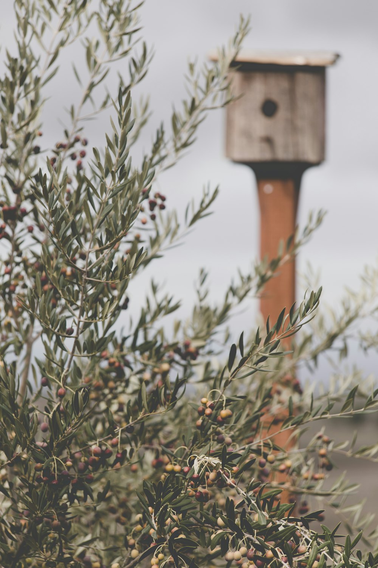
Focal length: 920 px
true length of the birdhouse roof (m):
0.30
